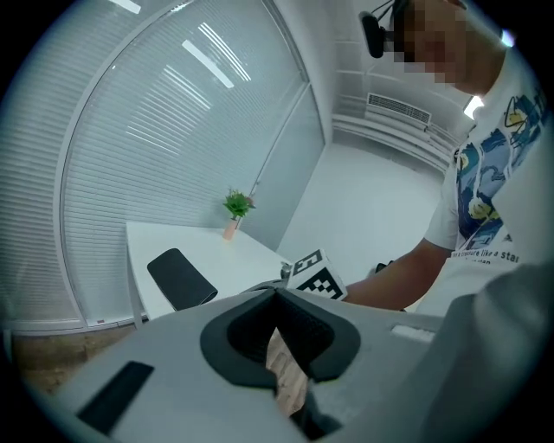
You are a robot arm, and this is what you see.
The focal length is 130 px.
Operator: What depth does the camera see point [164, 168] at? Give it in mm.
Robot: about 485 mm
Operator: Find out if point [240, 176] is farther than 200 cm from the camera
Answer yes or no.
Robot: no
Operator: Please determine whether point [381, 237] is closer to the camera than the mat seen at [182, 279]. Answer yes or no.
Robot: no
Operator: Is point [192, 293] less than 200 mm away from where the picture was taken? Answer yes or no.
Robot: no
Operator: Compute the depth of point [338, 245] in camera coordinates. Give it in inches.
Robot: about 76.1 in
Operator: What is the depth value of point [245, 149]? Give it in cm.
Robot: about 83.7 cm
